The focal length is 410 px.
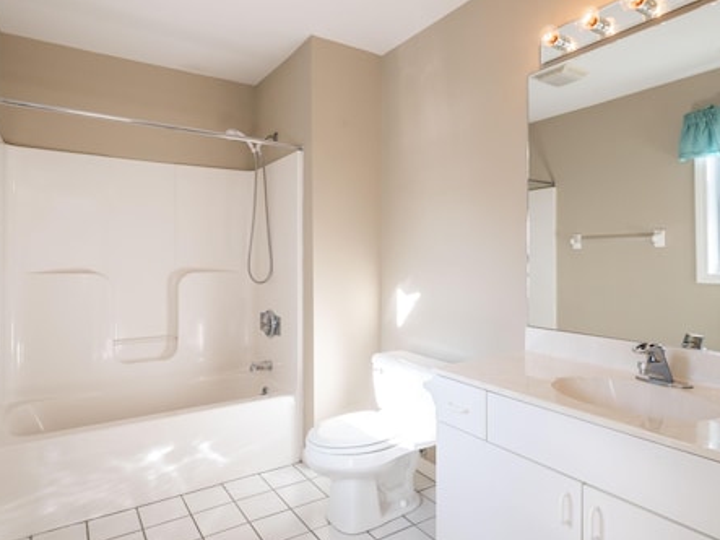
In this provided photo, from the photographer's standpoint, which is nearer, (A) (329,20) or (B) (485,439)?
(B) (485,439)

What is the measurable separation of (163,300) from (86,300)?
1.59 ft

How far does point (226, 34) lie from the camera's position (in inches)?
90.9

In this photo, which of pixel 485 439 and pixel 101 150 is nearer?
pixel 485 439

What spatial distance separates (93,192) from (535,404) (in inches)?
105

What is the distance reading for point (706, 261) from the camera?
153cm

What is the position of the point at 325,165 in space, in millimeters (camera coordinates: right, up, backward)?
(-222, 637, -2434)

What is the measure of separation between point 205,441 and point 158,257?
1.28 metres

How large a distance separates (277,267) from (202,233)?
2.17 ft

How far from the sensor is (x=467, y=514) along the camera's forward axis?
156 cm

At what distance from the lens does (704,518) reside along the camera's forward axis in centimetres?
107

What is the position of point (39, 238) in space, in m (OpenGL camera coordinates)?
(-1.99, 0.20, -2.28)

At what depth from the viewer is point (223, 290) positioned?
9.76 ft

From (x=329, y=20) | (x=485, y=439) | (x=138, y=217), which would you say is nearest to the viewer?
(x=485, y=439)

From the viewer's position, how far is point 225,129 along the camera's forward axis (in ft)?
9.87

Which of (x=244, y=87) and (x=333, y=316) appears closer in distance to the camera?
(x=333, y=316)

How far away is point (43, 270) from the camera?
2297 millimetres

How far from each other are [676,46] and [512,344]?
49.8 inches

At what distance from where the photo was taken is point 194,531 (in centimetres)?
185

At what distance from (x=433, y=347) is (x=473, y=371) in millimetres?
729

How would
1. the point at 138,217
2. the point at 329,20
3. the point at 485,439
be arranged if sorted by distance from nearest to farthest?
the point at 485,439, the point at 329,20, the point at 138,217

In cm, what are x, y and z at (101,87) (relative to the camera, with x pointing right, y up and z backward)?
(-173, 122, -246)

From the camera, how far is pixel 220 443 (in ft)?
7.32
